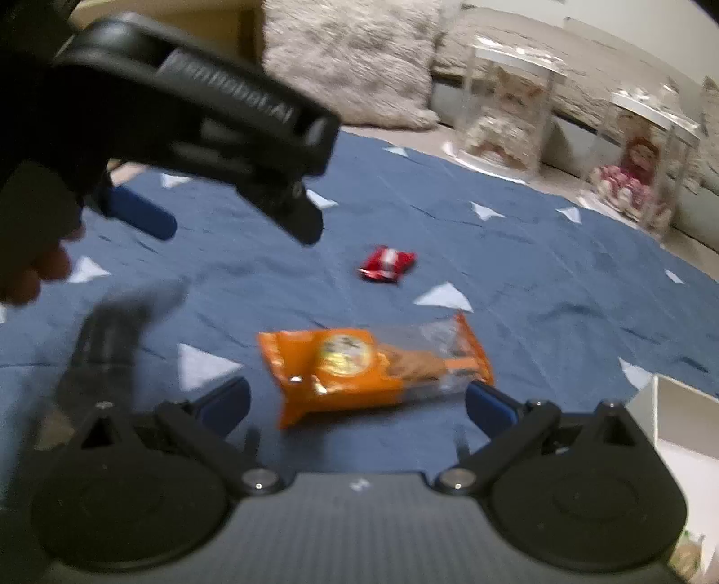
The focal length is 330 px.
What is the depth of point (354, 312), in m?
0.236
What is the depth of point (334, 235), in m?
0.295
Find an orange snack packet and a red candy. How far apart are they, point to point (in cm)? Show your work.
Orange snack packet: at (330, 369), depth ~ 17.4 cm
Red candy: at (385, 264), depth ~ 26.0 cm
Offset in the image plane ~ 7.5 cm
Depth offset = 26.0 - 17.4 = 8.6 cm
Distance = sqrt(offset in the image plane**2 + depth offset**2) = sqrt(7.5**2 + 8.6**2) = 11.4 cm
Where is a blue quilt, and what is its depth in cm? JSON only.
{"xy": [565, 298], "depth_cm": 25.4}
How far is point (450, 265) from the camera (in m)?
0.282
